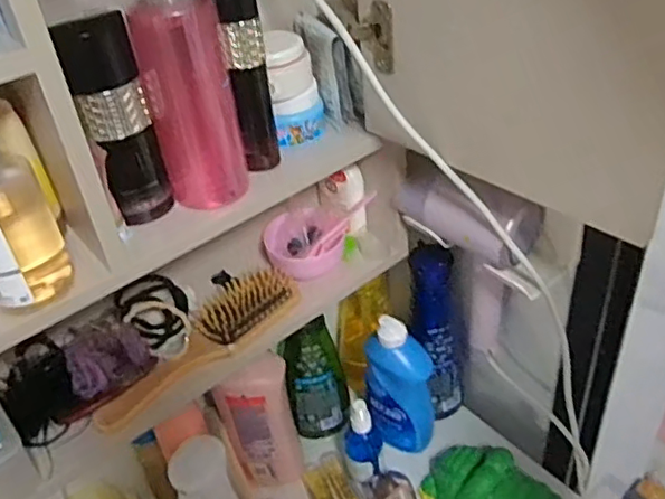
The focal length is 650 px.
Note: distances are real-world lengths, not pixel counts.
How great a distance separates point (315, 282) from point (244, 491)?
26.2 centimetres

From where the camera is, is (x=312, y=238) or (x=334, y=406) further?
(x=334, y=406)

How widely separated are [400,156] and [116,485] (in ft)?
1.490

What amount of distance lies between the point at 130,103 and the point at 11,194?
103 mm

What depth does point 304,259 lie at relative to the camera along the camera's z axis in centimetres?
65.3

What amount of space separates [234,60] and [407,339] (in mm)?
367

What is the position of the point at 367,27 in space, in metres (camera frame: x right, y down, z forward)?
(0.029, -0.184, 0.521)

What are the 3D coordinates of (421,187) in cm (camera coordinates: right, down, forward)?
(8.6, -6.0, 61.3)

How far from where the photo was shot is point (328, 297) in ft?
2.142

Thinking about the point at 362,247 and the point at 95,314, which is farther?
the point at 362,247

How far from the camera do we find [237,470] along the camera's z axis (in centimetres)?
73.9

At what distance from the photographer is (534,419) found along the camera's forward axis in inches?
30.44

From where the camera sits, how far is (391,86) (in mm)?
533

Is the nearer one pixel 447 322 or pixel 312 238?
pixel 312 238

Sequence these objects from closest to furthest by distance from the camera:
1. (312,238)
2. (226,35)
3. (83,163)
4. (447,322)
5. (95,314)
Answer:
(83,163) < (226,35) < (95,314) < (312,238) < (447,322)

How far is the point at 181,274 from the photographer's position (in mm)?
666

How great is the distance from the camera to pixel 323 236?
669mm

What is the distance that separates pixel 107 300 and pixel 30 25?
0.982ft

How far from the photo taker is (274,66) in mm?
539

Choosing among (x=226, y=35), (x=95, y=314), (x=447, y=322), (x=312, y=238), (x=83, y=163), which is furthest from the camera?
(x=447, y=322)

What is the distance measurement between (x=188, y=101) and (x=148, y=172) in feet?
0.229

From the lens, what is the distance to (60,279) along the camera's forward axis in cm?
47.6

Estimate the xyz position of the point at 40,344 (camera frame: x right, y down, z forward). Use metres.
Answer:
(-0.250, 0.079, 0.571)
